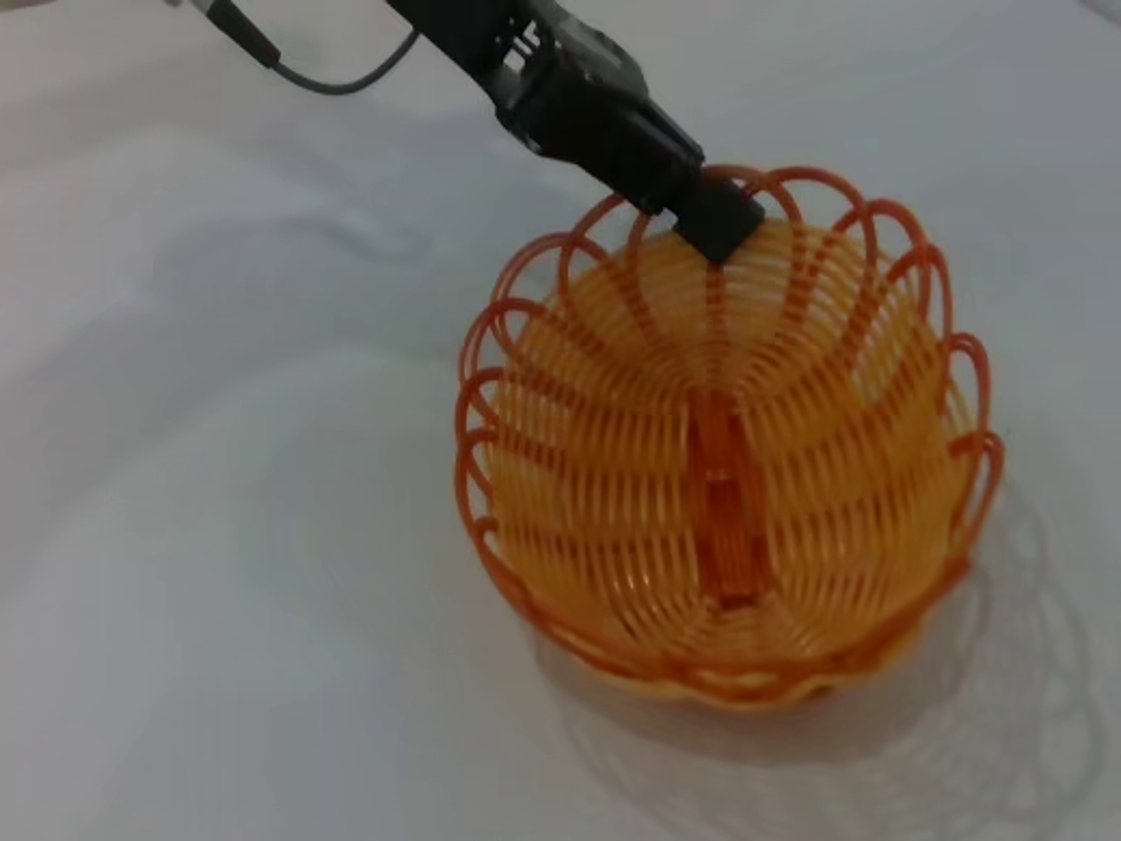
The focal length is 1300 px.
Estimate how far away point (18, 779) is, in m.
0.31
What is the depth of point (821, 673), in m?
0.29
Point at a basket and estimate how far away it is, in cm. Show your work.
Pixel: (728, 470)
Opposite edges: (462, 519), (987, 369)
Apparent size = sqrt((987 - 462)**2 + (519 - 369)**2) = 546 px
Actual size ~ 15.9 cm
Distance from the camera = focal length * actual size / apparent size = 1300 * 15.9 / 546 = 37.9 cm
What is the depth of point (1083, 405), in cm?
37.4
